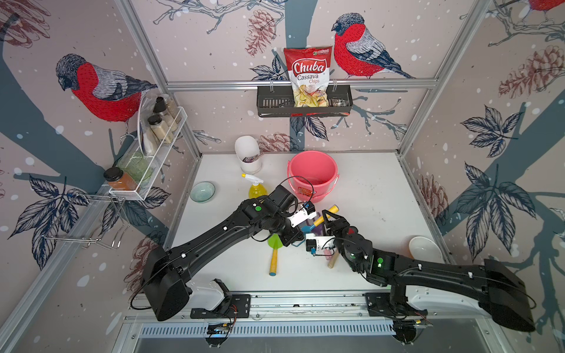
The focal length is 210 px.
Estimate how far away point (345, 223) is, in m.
0.670
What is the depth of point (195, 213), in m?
0.995
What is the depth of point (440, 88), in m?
0.947
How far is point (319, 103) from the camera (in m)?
0.890
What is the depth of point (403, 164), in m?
1.220
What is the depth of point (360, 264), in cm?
58.8
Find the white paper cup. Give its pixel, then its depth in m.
(246, 146), 1.081 m
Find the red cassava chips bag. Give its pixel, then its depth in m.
(309, 76), 0.835 m
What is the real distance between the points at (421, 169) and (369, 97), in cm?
46.9
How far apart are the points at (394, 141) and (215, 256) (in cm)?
115.3
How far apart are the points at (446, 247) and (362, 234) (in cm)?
38.5
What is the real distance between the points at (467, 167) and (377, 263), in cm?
57.2
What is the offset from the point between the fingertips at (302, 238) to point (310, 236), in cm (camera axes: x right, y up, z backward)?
2.0, 2.8, 6.3
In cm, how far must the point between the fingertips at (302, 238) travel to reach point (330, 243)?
10.2
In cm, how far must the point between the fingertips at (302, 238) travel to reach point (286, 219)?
13.2
